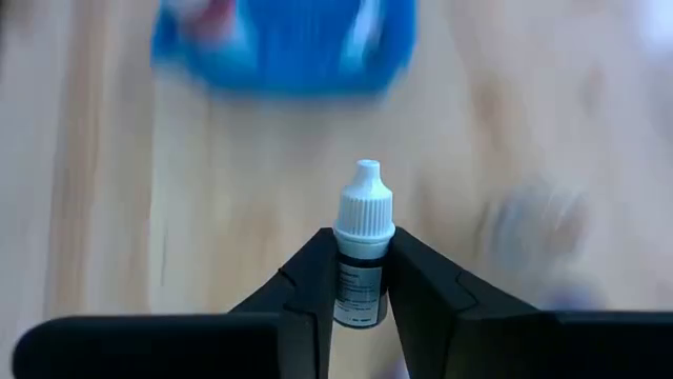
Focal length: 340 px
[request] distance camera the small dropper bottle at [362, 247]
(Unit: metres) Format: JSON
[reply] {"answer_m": 0.091}
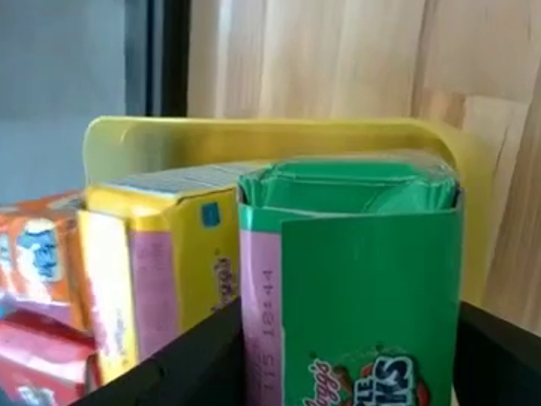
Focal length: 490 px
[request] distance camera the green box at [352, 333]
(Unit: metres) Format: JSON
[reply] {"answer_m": 0.073}
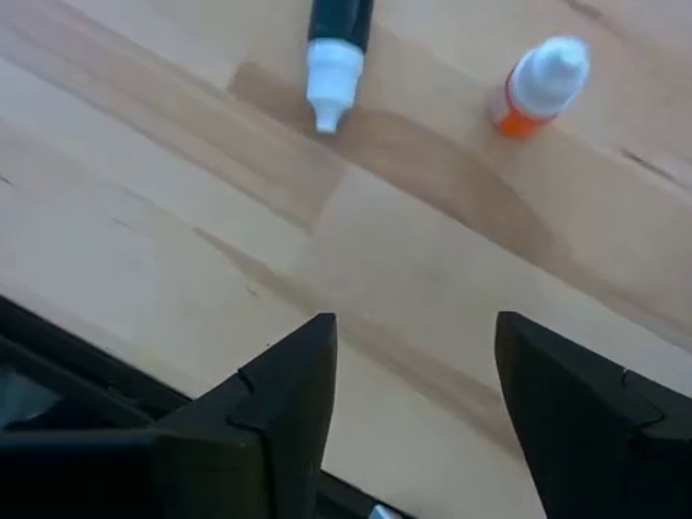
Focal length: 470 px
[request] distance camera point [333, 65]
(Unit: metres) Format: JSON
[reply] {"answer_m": 0.140}
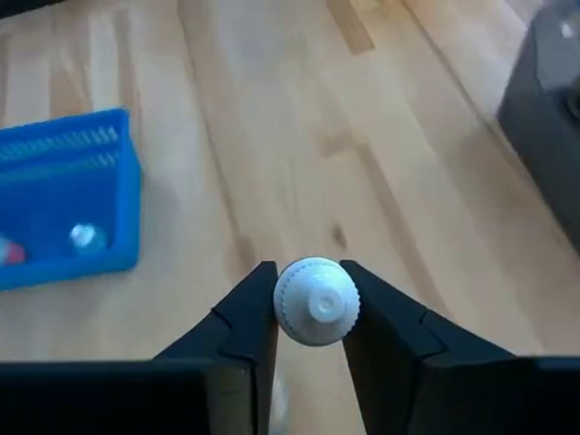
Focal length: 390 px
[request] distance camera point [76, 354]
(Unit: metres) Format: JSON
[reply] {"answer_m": 0.259}
